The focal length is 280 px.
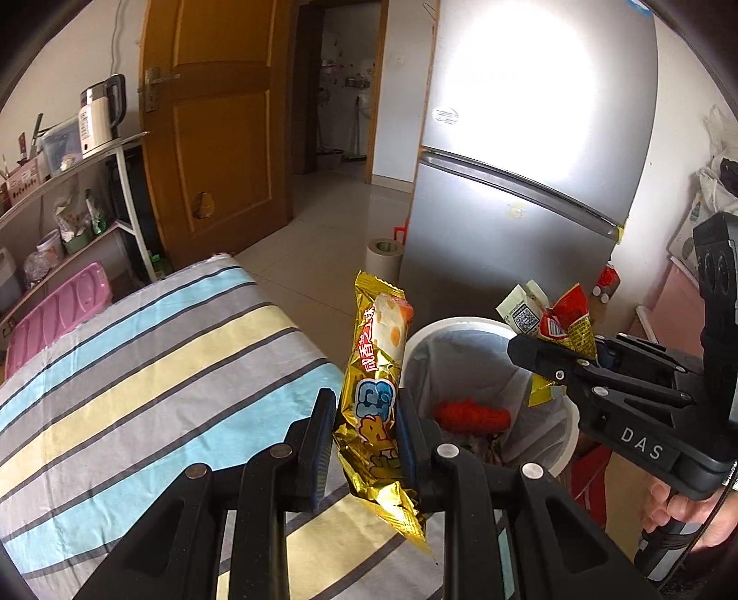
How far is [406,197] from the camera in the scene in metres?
2.145

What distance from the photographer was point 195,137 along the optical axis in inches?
31.12

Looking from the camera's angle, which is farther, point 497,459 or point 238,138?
point 238,138

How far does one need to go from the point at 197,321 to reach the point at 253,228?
4.032ft

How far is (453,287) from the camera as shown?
68.3cm

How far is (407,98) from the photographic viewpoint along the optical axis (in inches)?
66.94

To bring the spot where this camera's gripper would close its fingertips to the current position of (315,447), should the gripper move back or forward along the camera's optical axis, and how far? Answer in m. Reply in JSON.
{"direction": "back", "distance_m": 0.050}

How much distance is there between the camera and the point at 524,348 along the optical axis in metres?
0.133

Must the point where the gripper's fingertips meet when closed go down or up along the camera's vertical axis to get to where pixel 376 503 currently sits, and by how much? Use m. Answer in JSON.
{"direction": "down", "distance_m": 0.029}

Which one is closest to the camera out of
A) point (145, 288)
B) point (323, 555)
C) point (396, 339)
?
point (396, 339)

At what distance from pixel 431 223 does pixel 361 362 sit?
582 millimetres

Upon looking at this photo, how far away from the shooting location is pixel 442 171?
529 mm

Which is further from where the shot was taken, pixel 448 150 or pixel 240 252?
pixel 240 252

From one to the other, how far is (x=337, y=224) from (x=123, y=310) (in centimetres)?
148.4

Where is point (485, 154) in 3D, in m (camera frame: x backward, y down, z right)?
(-0.462, -0.339, 0.240)

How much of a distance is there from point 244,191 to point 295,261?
1.439 feet

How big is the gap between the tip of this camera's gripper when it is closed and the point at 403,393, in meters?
0.027

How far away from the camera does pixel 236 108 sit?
86.8cm

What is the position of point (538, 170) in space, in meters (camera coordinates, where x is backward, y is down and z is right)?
(-0.422, -0.299, 0.337)

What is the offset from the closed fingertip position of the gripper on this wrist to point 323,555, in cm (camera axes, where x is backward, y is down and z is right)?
(-0.3, 11.2, -2.7)

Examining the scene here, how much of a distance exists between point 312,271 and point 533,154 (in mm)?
1011

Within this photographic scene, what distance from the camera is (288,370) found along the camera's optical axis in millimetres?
239

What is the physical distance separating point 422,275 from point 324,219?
3.820 ft

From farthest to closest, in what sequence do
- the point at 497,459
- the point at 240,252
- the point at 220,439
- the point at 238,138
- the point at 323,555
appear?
the point at 240,252 → the point at 238,138 → the point at 497,459 → the point at 220,439 → the point at 323,555

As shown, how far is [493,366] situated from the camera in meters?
0.390

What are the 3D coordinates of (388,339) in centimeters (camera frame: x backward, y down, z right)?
(-11.2, 0.6, 0.9)

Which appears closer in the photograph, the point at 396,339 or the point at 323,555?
the point at 396,339
